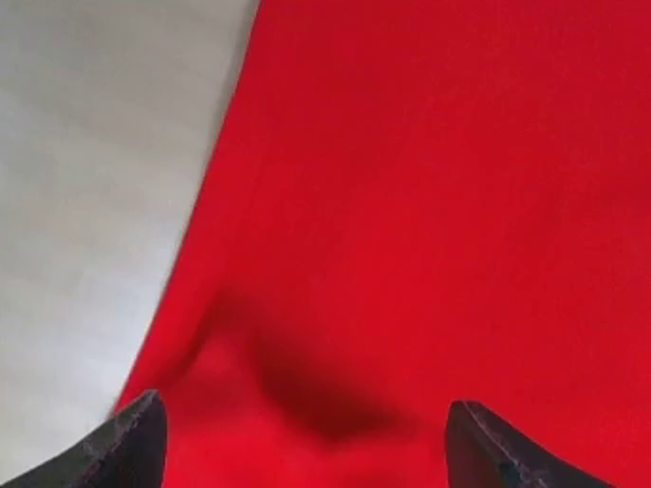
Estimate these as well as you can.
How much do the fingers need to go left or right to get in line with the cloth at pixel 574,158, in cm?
9.5 centimetres to the right.
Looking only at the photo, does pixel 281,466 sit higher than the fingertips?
No.
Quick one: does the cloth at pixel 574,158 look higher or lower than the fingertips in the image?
Higher.
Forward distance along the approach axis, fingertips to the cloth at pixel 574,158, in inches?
5.5 inches.
